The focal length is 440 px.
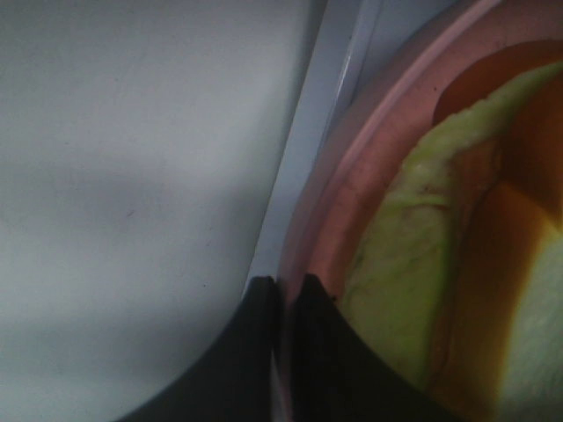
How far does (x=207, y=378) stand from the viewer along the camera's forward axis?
71mm

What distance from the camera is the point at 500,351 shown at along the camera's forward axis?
12.0 centimetres

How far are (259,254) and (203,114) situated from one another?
0.221ft

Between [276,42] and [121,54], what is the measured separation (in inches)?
2.68

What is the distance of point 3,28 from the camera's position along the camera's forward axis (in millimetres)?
159

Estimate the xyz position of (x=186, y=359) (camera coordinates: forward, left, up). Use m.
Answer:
(0.221, 0.048, -0.082)

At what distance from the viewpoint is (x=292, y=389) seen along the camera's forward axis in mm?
104

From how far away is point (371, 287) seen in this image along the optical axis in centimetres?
12.4

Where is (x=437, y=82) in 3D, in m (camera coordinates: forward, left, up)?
(0.115, -0.041, 0.029)

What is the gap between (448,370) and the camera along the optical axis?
13.0cm

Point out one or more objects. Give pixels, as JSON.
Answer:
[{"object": "pink dish", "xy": [352, 168]}]

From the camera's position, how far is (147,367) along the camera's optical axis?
0.214 meters

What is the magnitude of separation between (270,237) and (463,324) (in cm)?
8.7

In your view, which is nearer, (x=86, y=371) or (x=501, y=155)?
(x=501, y=155)

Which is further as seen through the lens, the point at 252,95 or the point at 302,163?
the point at 252,95

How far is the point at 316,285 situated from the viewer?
0.110 m

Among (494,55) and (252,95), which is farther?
(252,95)
